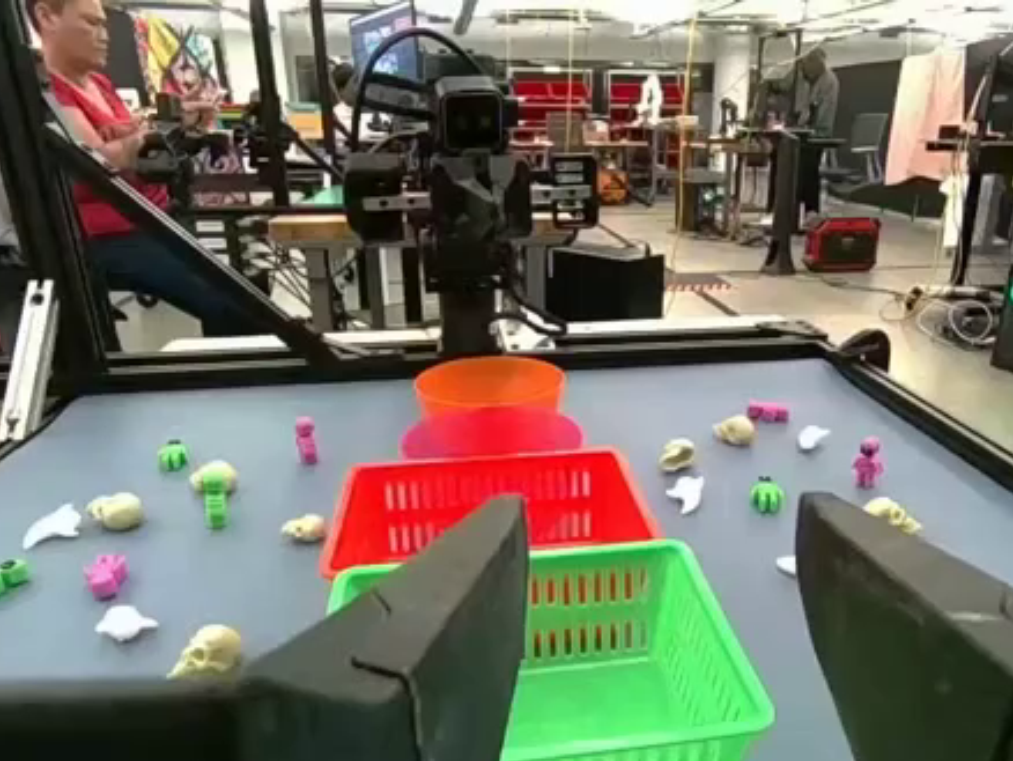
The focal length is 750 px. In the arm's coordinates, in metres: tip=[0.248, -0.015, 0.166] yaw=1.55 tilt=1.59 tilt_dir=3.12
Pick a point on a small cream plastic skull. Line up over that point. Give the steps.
Small cream plastic skull: at (213, 648)
Where the gripper would land: below the picture
Gap right in the picture ≈ -0.178 m
Gap up in the picture ≈ 0.184 m
Picture right, in the arm's axes = (cos(yaw), sin(yaw)) = (cos(1.55), sin(1.55)) = (0.021, 1.000)
Picture up, in the arm's axes = (-sin(yaw), cos(yaw)) = (-1.000, 0.021)
Move = gap right × picture right + gap up × picture up = -0.178 × (0.021, 1.000) + 0.184 × (-1.000, 0.021) = (-0.188, -0.174) m
Target = tip + move = (0.248, -0.015) + (-0.188, -0.174) = (0.060, -0.189) m
Length of the move = √((-0.188)² + (-0.174)²) = 0.256 m
Lined up before moving (within 0.02 m)? 0.256 ≥ 0.02, so no
